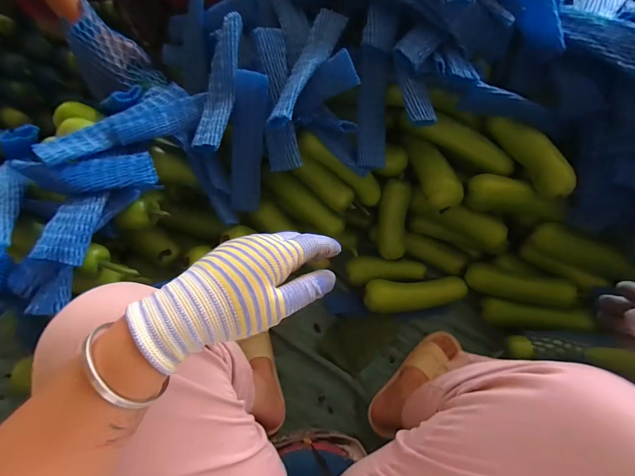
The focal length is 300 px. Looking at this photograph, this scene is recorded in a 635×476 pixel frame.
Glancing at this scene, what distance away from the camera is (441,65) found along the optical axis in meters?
0.484

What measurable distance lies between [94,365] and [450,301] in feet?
2.176

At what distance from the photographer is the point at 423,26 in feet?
1.637

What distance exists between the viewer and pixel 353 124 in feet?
1.723

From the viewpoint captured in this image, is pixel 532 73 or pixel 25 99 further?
pixel 25 99

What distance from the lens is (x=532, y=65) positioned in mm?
528

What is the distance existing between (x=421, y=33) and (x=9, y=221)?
686 millimetres

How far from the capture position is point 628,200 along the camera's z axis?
49.1 cm

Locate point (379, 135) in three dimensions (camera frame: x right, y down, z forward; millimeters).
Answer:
(112, -187, 547)

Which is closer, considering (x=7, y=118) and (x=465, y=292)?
(x=465, y=292)

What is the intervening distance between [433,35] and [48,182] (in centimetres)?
63.1

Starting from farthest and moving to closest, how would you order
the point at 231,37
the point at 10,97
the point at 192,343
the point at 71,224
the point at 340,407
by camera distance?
the point at 10,97 → the point at 340,407 → the point at 231,37 → the point at 71,224 → the point at 192,343

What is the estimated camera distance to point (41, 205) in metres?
0.514

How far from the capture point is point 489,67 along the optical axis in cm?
56.5

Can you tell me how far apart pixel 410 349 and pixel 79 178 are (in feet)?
2.227

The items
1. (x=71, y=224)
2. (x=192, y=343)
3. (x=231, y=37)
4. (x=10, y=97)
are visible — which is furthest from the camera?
(x=10, y=97)

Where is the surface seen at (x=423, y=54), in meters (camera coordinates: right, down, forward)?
(0.173, -0.300, 0.491)

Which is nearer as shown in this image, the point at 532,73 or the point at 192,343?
the point at 192,343

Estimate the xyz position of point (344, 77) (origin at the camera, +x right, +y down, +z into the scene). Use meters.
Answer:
(0.043, -0.258, 0.482)

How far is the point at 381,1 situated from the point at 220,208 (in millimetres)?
448

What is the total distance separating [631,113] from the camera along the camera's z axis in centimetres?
46.2

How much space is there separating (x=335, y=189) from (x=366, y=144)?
112mm

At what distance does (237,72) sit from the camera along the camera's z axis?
0.484 metres
